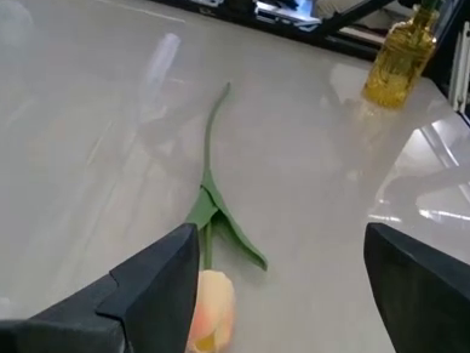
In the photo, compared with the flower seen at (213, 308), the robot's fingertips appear higher.
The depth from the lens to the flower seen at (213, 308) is 207 millimeters.
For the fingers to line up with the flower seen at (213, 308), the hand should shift 28 millimeters left.
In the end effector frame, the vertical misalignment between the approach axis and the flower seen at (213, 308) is 81 millimeters down.
